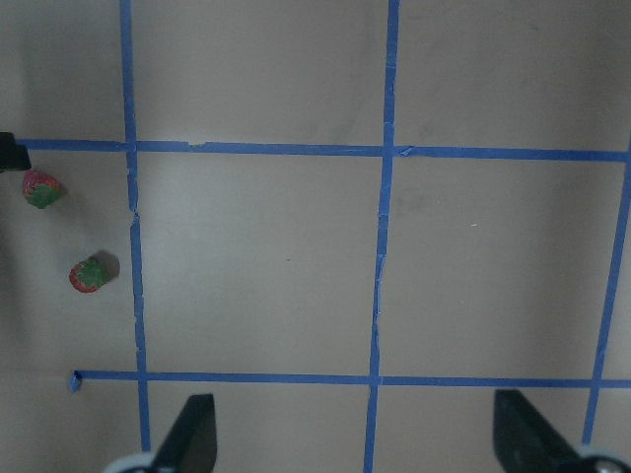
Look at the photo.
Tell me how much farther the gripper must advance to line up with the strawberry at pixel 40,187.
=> 26.2 centimetres
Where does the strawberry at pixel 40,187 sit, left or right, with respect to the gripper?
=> left
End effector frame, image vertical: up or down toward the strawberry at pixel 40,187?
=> up
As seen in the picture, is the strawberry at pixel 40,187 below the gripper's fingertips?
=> no
